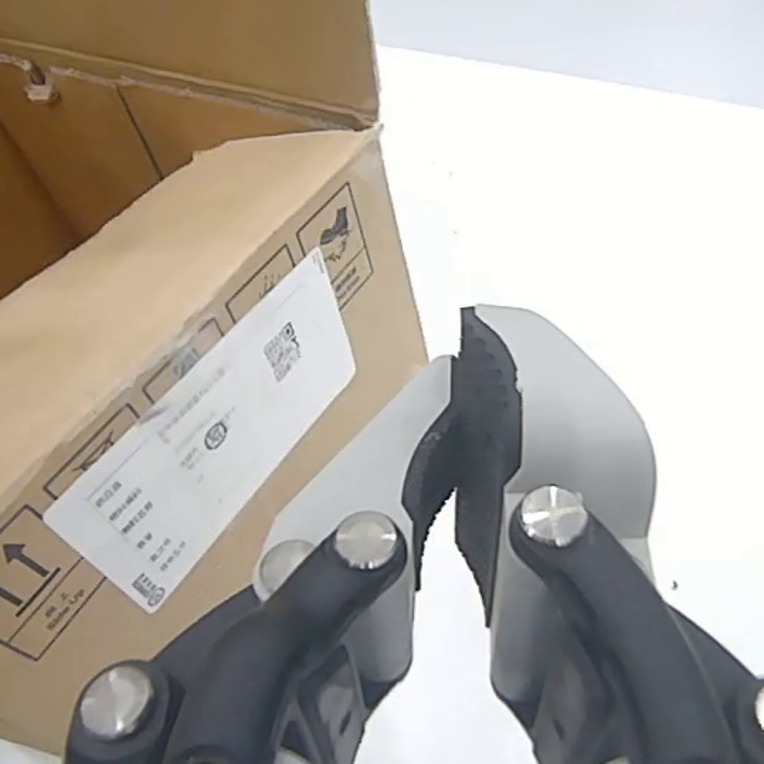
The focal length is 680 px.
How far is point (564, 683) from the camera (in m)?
0.08
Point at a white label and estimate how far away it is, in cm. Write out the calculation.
Pixel: (200, 435)
Endpoints: (95, 566), (340, 320)
Size in the image = √((340 - 95)² + (566 - 320)²) = 347 px
Real size ≈ 12.3 cm
Depth = focal length · real size / size in the image = 680 · 12.3 / 347 = 24.1 cm
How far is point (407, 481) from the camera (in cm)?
9.9
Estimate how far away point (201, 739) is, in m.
0.06
